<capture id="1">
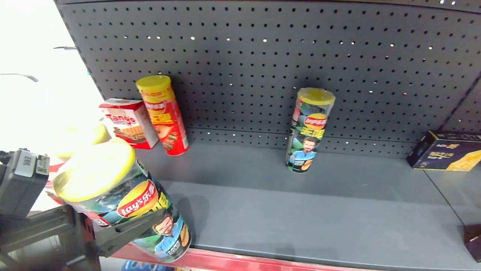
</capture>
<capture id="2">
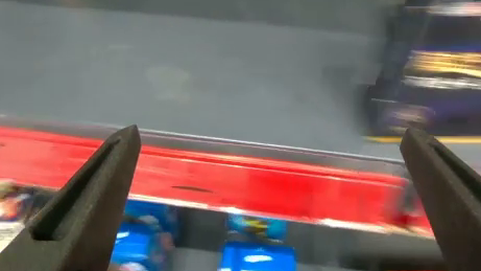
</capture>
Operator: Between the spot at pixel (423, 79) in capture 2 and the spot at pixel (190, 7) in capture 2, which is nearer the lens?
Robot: the spot at pixel (423, 79) in capture 2
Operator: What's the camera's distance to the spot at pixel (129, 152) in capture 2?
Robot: roughly 11.2 centimetres
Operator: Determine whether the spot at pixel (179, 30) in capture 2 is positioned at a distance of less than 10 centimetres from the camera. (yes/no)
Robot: no
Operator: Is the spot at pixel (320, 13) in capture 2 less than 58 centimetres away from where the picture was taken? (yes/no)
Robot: yes
